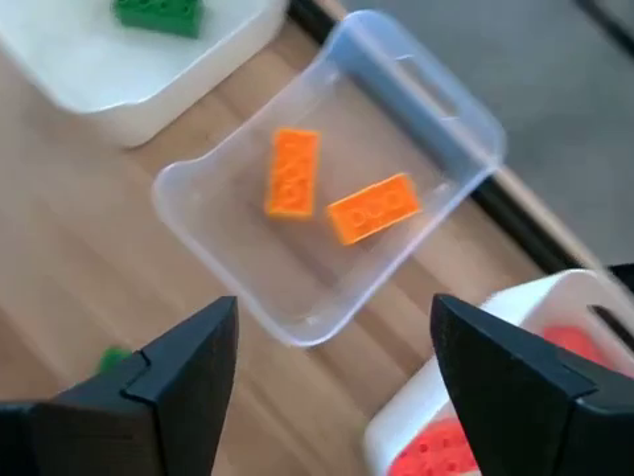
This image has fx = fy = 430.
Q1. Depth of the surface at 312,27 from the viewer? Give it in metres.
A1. roughly 0.358 metres

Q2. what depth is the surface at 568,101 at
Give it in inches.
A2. roughly 56.5 inches

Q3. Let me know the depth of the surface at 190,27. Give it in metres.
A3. roughly 0.334 metres

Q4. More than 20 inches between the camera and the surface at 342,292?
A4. no

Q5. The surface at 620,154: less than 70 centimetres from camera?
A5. no

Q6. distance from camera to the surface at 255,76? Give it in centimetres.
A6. roughly 35.3 centimetres

